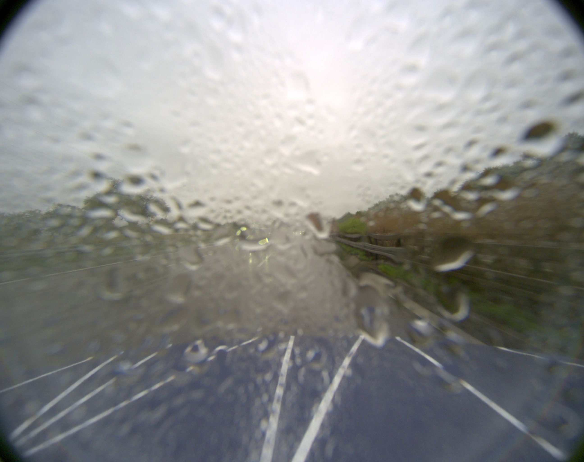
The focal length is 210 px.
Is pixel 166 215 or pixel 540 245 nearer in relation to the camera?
pixel 540 245

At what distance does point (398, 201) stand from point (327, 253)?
60.9 meters

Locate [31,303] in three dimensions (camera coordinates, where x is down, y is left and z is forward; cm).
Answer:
(177, 663, 521)

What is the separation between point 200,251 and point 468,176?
142 feet

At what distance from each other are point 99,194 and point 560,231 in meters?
61.4

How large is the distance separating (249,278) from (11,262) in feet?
42.2

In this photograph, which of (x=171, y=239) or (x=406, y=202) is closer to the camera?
(x=171, y=239)

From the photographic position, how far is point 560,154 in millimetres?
24110

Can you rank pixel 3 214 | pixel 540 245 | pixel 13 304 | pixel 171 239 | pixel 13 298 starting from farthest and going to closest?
pixel 3 214, pixel 171 239, pixel 13 298, pixel 13 304, pixel 540 245

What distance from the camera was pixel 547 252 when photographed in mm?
3472

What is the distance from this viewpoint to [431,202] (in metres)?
46.7

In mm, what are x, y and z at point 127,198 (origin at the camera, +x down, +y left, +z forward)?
(-7403, 34930, 43244)

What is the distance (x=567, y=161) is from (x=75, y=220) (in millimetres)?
62722

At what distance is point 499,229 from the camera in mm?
4587

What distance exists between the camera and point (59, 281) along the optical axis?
766 centimetres

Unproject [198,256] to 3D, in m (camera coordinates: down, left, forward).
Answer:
(1.62, 6.53, 14.08)

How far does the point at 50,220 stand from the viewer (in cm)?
2719

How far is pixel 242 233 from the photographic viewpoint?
64.6 m

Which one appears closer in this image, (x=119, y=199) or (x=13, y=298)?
(x=13, y=298)

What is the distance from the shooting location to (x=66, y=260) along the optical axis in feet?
42.4

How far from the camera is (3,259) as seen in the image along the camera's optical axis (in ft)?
32.8

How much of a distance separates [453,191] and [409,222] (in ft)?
137

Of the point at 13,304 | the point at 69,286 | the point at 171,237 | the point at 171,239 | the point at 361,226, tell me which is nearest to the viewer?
the point at 13,304
